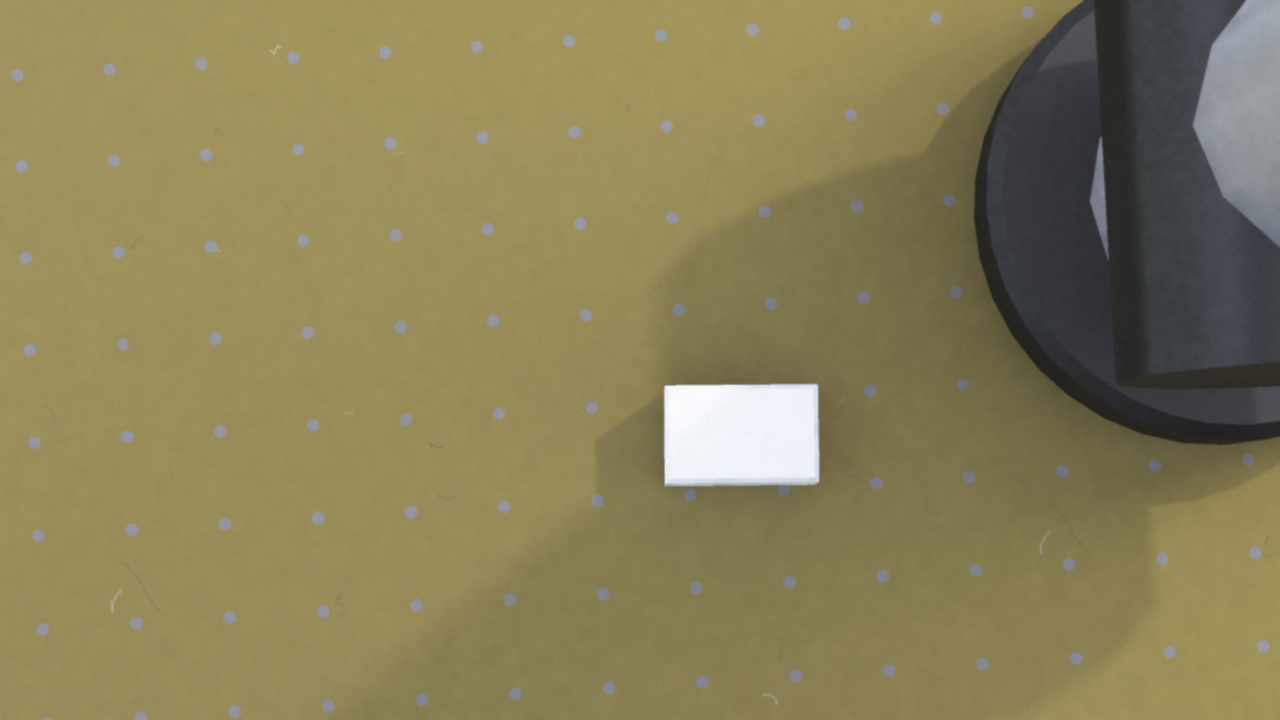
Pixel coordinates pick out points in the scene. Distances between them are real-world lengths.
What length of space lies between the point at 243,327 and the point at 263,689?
3.97 inches

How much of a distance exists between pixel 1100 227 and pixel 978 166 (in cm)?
4.7

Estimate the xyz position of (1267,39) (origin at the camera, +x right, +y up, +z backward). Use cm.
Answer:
(12.9, 6.6, -55.3)

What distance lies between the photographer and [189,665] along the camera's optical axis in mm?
748

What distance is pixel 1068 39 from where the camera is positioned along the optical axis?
72.6 centimetres

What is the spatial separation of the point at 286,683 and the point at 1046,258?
0.239 metres

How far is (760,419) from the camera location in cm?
72.6

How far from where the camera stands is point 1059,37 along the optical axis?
0.726 metres

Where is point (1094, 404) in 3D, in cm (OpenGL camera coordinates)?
(12.4, -1.2, -73.6)

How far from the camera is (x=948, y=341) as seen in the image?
0.755 metres

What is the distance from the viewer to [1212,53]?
595 mm

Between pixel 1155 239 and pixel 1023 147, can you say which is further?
pixel 1023 147

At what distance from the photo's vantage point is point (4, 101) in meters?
0.760

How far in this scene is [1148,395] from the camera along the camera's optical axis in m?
0.718

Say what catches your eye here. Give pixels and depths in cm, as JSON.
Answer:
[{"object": "block", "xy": [741, 435], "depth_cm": 72.6}]

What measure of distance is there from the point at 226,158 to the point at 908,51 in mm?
194

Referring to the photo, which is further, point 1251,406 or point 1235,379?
point 1251,406

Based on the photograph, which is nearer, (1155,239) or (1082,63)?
(1155,239)
